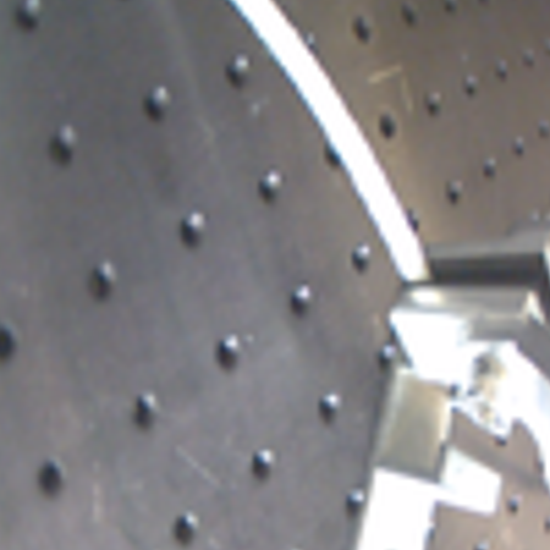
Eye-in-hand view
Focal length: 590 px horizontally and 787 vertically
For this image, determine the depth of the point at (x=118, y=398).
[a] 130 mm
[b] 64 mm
a
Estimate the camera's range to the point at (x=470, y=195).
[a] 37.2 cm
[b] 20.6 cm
b
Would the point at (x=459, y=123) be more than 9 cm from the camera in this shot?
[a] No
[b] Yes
b
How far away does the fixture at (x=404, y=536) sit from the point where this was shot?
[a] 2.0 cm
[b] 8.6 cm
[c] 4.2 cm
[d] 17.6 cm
d
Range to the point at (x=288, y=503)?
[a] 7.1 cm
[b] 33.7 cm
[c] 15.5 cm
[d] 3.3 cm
c
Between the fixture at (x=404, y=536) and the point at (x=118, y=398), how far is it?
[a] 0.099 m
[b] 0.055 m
a
